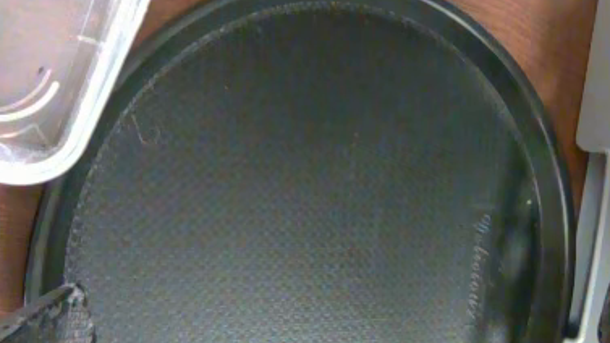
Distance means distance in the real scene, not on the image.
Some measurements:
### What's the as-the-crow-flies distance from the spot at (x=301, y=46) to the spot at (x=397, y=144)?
9.3 centimeters

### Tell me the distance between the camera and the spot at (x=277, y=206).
32.3 centimeters

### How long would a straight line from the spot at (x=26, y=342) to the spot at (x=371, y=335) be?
29.1 centimeters

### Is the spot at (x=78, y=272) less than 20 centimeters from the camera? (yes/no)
no

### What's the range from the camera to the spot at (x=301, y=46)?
32.6 centimeters

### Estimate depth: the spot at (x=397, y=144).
35.4 centimeters

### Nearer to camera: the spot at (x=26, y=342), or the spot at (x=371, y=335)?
the spot at (x=26, y=342)

